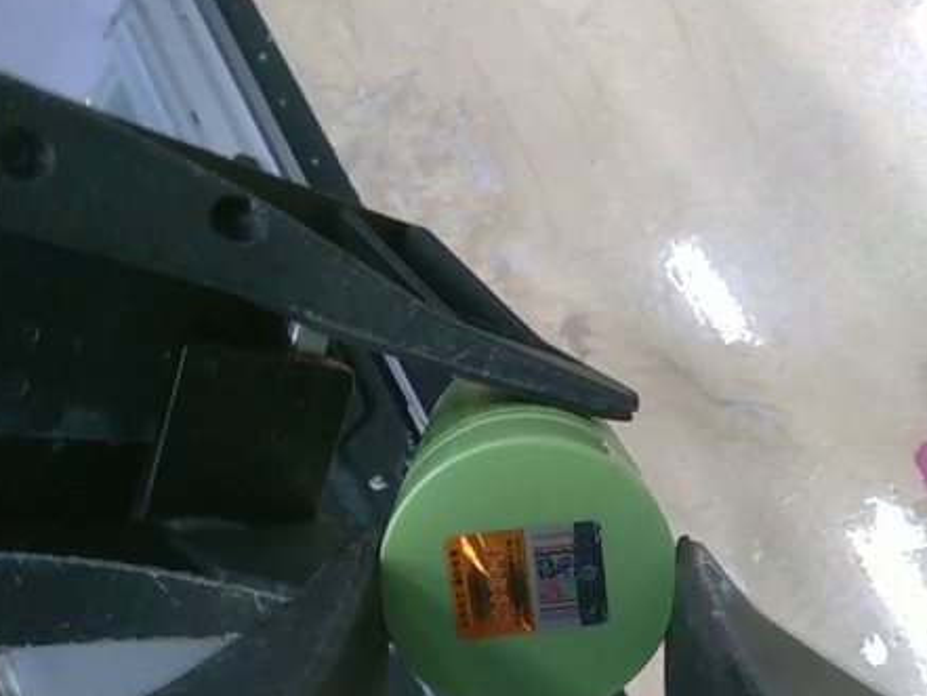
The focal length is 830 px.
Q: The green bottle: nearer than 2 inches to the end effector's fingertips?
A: yep
